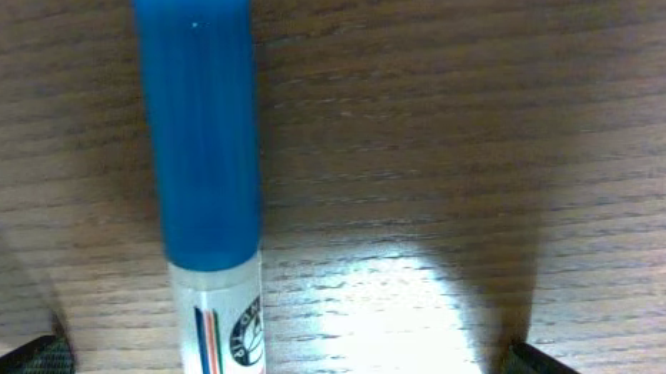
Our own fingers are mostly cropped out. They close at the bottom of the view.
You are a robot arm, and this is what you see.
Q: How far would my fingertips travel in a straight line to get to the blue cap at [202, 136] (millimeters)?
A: 55 millimeters
